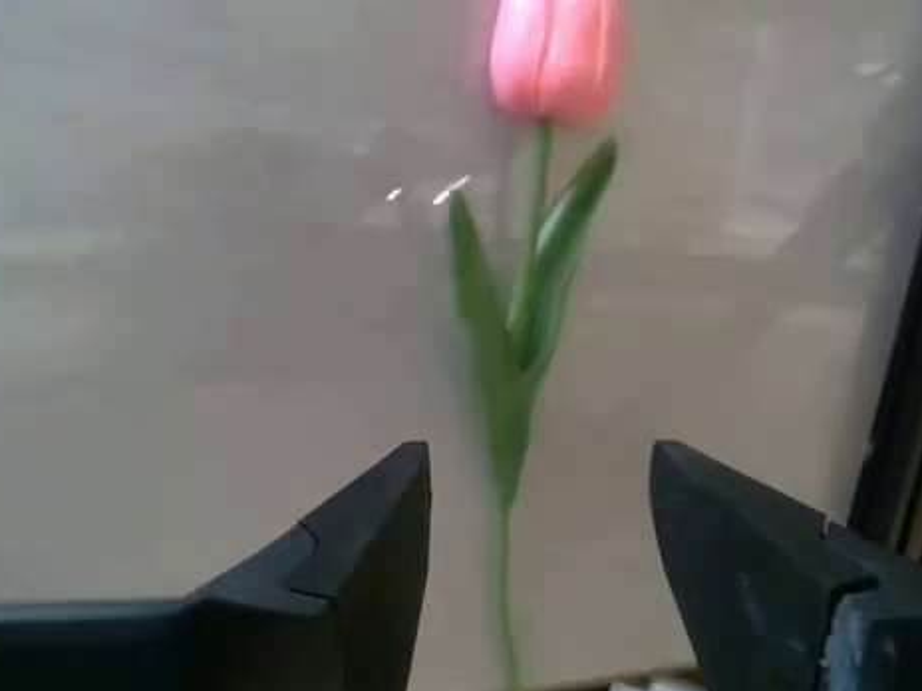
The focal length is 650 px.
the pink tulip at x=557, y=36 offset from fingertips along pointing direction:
8.3 centimetres
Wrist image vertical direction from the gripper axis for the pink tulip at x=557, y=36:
Up
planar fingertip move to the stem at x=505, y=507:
Left 0.7 centimetres / down 6.8 centimetres
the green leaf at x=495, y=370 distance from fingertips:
9.0 centimetres
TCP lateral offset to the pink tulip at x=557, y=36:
Right 0.5 centimetres
